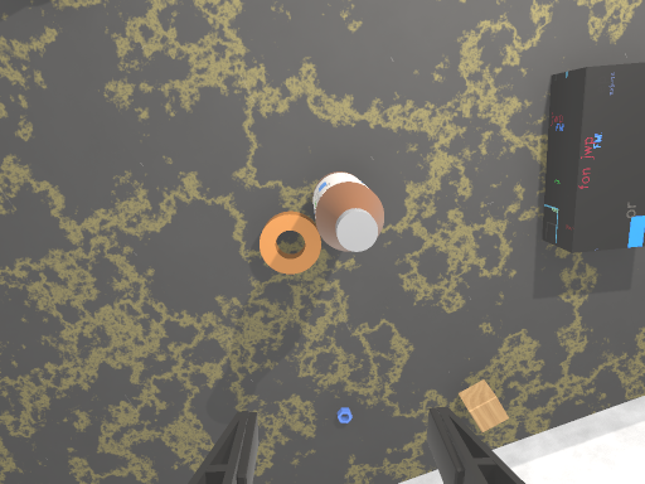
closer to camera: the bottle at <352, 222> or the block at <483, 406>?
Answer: It looks like the bottle is nearer.
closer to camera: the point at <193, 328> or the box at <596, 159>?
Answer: It looks like the box at <596, 159> is nearer.
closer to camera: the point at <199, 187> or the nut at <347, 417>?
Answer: It looks like the point at <199, 187> is nearer.
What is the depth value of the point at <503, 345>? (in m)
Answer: It's roughly 0.510 m from the lens.
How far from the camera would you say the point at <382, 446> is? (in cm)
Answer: Close to 54.0 cm.
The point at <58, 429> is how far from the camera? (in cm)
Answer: Depth: 51.3 cm.
